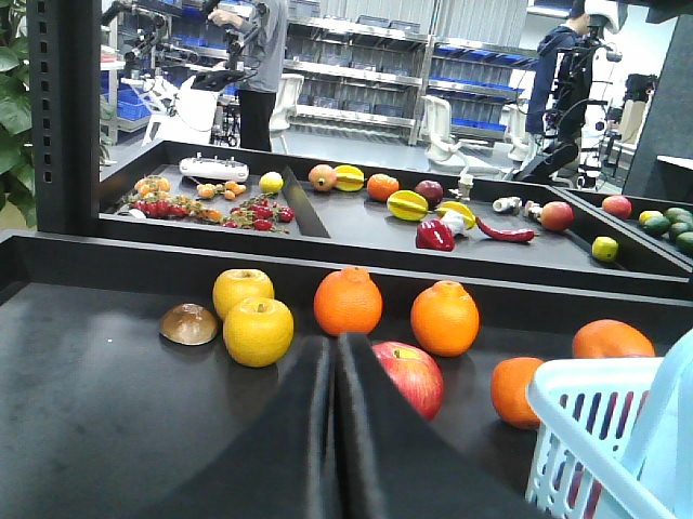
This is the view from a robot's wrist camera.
Q1. Say whether point (649, 122) is located less than 700 cm from the camera that shot this. (yes/no)
A1. yes

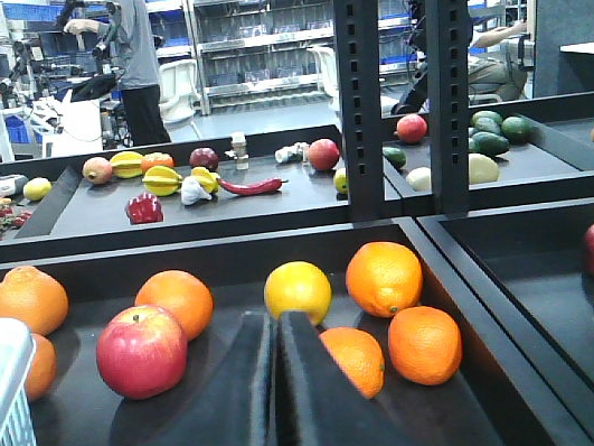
Q2. Say whether point (480, 188) is located less than 40 cm from the camera that shot this. (yes/no)
A2. no

